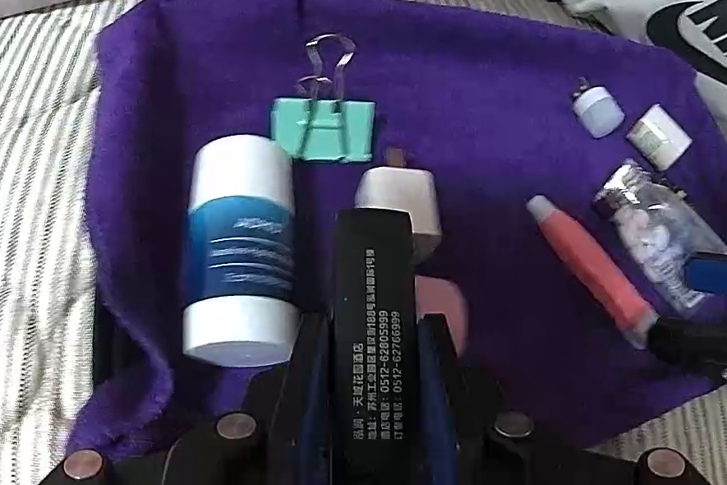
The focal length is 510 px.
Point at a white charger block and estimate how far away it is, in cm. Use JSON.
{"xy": [385, 188], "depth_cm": 18.7}
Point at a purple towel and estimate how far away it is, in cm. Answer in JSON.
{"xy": [471, 91], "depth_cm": 26.5}
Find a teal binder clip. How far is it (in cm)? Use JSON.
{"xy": [312, 125], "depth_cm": 21.1}
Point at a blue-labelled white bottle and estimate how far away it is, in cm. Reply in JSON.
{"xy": [239, 318], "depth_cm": 14.1}
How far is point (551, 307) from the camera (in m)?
0.206
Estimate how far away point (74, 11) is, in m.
0.244
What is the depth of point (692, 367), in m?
0.148
